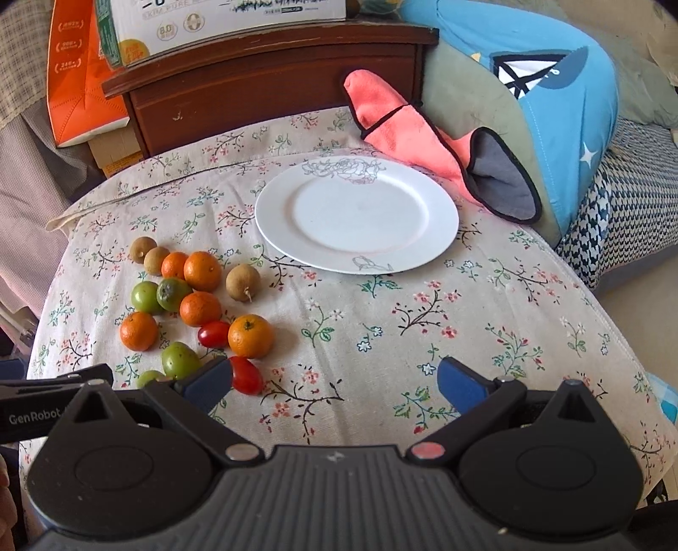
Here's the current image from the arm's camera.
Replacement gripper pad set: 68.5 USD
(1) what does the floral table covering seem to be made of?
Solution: Printed fabric, maybe cotton
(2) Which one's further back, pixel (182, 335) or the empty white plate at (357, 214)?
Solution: The empty white plate at (357, 214).
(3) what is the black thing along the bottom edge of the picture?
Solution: It's a robot gripper with two jaws.
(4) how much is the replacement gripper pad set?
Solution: The replacement gripper pad set costs 68.5 USD.
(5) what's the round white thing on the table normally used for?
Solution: It's normally used for serving or holding food.
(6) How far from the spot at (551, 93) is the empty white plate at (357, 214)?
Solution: 9.9 in.
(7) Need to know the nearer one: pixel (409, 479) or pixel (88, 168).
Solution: Pixel (409, 479).
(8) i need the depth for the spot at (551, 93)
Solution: 8.6 in.
